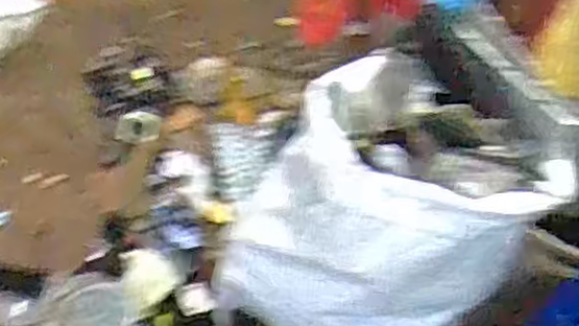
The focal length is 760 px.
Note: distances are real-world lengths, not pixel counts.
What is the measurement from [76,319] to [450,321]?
515mm

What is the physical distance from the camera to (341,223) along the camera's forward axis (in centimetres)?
72.0

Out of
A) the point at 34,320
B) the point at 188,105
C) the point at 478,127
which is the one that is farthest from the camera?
the point at 188,105

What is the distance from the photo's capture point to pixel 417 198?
68.0cm

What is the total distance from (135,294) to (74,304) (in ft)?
0.284

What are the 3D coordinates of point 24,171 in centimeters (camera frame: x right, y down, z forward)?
(-45.3, 1.5, 127.6)

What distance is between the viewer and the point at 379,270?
2.426ft

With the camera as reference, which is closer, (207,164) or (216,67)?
(207,164)

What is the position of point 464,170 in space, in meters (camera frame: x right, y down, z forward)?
(0.172, 0.008, 0.751)

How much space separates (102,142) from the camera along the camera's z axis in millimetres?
1360

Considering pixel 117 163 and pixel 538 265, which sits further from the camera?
pixel 117 163

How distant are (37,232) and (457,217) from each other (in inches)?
30.98

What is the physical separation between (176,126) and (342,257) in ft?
2.668

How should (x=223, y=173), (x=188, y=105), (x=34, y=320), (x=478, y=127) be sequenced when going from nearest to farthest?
(x=478, y=127), (x=34, y=320), (x=223, y=173), (x=188, y=105)

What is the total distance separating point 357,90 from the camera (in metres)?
0.838

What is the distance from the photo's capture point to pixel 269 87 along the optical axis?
5.172 ft

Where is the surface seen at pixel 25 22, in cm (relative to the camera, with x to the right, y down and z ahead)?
(-56.9, -30.3, 161.4)

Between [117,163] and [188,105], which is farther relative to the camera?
[188,105]

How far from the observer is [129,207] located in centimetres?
131.4

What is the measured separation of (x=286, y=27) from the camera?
1.759 metres

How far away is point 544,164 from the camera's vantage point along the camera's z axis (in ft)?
2.556

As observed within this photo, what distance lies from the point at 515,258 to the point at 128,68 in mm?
926

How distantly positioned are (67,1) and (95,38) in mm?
176
